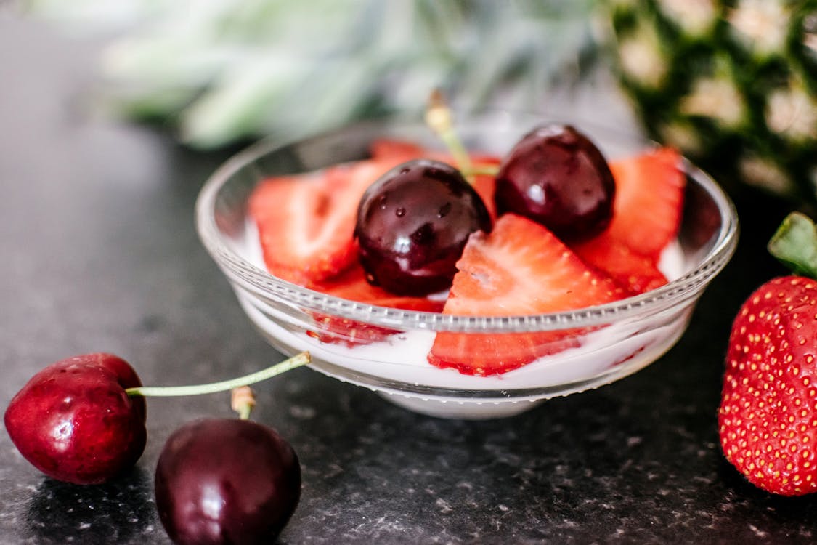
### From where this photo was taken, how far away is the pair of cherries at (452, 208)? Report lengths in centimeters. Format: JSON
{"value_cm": 23.9}

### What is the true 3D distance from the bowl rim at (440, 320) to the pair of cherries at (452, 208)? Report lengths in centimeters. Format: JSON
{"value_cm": 2.9}

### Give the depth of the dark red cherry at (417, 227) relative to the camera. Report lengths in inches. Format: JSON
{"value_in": 9.3}

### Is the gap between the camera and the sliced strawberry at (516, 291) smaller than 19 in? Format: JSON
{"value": true}

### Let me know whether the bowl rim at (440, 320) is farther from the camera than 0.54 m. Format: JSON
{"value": false}

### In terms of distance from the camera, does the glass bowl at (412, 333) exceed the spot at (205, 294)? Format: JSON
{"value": false}

